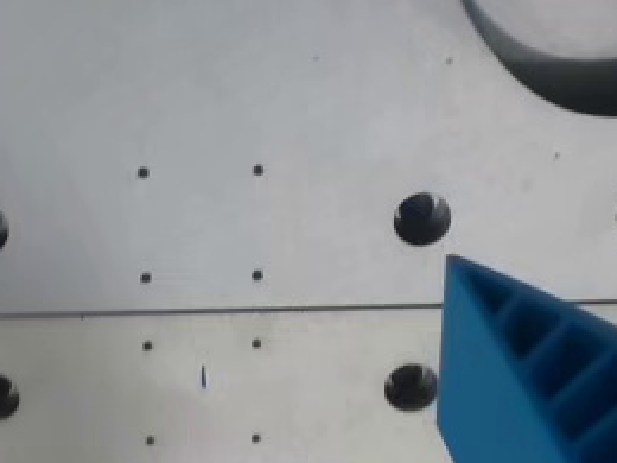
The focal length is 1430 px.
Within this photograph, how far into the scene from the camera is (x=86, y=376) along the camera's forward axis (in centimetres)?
47.2

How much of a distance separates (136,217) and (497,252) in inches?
4.60

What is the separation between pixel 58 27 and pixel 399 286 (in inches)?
5.47

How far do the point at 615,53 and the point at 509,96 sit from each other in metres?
0.033

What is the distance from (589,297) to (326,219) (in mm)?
92

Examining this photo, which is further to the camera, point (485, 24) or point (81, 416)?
point (81, 416)

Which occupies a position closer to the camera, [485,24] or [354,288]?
[485,24]

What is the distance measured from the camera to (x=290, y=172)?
45.2 centimetres

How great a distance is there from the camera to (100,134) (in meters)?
0.440

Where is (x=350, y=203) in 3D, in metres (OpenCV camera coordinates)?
(0.013, -0.009, 0.458)

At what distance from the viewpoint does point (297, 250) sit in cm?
46.3

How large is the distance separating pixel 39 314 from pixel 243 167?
8.3 cm

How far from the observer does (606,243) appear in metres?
0.473

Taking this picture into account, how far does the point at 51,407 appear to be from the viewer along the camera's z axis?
47.6 cm

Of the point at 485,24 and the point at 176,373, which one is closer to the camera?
the point at 485,24

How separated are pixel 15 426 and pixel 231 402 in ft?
0.242

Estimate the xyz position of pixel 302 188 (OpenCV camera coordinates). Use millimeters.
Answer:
(-2, -14, 455)

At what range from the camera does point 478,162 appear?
457 mm

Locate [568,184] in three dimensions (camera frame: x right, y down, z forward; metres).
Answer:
(0.081, -0.015, 0.463)

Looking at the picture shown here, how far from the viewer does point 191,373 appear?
476mm

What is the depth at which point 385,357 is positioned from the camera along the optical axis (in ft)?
1.579
